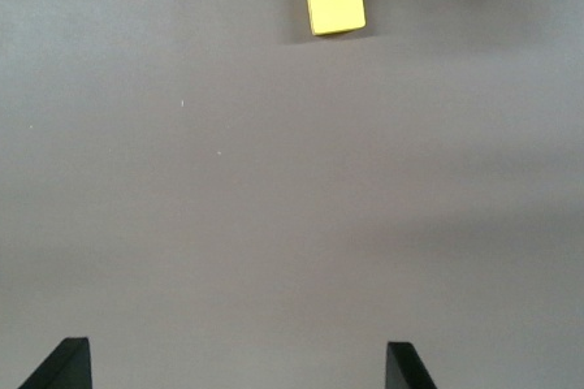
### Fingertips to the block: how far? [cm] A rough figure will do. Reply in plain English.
Right now, the block is 39 centimeters from the gripper tips.

